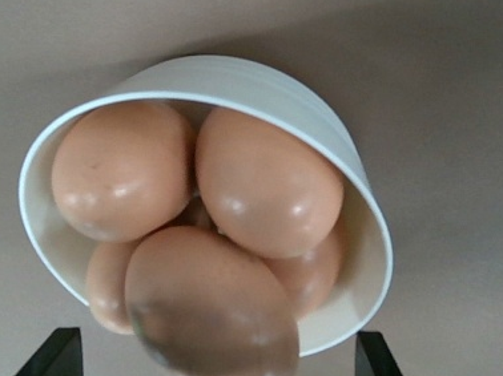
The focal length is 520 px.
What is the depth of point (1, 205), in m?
0.245
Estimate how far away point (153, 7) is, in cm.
16.9
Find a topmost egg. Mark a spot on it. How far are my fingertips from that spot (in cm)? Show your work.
Where the fingertips would meet: pixel (223, 345), depth ≈ 16.4 cm
Topmost egg: pixel (210, 314), depth ≈ 14.7 cm
Forward = object depth − fingertip depth = 14.7 − 16.4 = -1.7 cm
Right of the fingertips ≈ -0.2 cm
Down from the fingertips ≈ -1.5 cm
Distance = √(forward² + right² + down²) = √((-1.7)² + (-0.2)² + (-1.5)²) = 2.3 cm
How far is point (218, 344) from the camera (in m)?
0.146
